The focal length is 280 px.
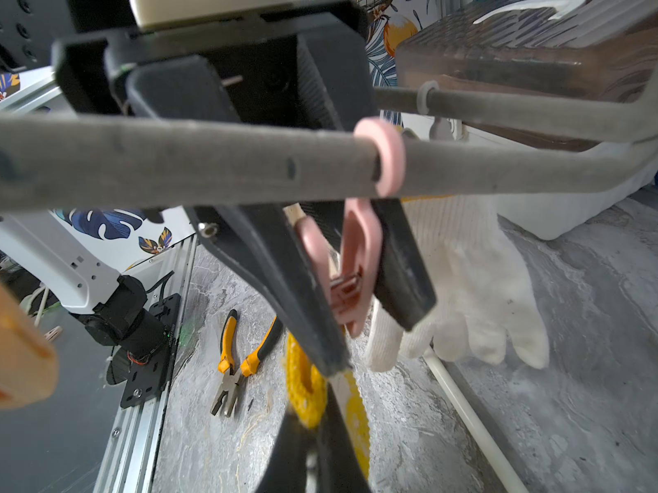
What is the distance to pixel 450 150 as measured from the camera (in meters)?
0.062

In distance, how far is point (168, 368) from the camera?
1.490ft

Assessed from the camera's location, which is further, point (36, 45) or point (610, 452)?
point (610, 452)

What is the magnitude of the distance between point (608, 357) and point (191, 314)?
1.936 ft

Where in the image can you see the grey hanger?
(145, 158)

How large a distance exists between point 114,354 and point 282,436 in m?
0.613

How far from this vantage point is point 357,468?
0.062 m

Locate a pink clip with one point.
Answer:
(355,273)

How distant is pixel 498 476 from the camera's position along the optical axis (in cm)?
25.2

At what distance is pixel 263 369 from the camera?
1.294 ft

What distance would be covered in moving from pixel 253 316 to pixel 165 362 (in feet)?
0.535

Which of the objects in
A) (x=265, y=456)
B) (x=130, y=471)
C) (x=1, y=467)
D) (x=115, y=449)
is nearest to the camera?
(x=265, y=456)

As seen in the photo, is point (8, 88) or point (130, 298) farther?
point (8, 88)

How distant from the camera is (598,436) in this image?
0.820ft

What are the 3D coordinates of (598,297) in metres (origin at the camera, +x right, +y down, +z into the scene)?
(0.295, 0.052, 0.321)

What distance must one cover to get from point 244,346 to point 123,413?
21.2cm

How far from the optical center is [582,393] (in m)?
0.271

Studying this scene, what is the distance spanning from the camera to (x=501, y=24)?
1.212ft

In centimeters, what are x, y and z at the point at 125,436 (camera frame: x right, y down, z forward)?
(-30.0, 26.0, 39.4)
